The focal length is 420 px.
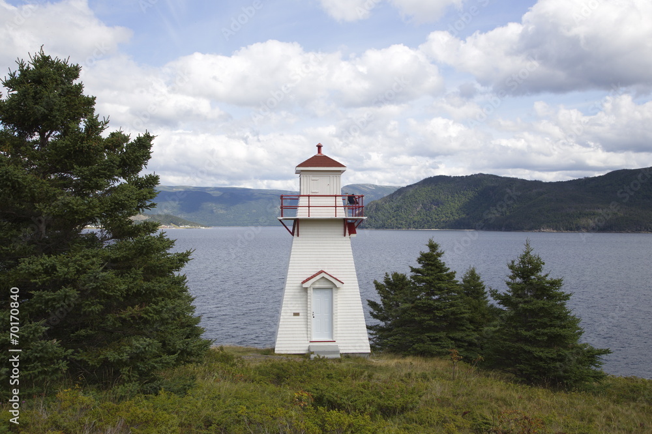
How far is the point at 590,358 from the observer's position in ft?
45.7

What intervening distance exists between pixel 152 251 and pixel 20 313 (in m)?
2.41

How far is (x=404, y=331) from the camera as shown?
1841 centimetres

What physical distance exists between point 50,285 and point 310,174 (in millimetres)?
10486

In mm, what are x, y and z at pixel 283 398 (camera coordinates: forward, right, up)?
(8820, -891, -3846)

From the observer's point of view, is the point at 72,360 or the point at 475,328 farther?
the point at 475,328

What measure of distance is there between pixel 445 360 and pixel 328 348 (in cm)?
473

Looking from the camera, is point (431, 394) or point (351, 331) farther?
point (351, 331)

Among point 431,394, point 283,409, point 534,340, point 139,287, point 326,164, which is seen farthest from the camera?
point 326,164

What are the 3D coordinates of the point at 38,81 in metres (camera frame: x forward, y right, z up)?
(8.69, -5.99, 2.84)

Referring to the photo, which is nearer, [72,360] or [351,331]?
[72,360]

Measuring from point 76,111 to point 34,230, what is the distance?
265 cm

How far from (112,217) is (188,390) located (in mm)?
3825

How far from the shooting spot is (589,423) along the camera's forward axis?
944 centimetres

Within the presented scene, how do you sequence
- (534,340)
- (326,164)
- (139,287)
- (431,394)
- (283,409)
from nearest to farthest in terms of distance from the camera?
1. (283,409)
2. (139,287)
3. (431,394)
4. (534,340)
5. (326,164)

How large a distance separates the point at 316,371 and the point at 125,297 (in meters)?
5.49

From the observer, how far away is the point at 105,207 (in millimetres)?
8141

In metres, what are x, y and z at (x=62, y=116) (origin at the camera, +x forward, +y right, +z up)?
(8.55, -5.41, 2.07)

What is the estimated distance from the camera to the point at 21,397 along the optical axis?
712 centimetres

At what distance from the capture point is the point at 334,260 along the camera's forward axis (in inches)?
674

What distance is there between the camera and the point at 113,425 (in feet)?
20.3

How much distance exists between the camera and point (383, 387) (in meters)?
9.35

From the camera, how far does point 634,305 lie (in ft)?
123
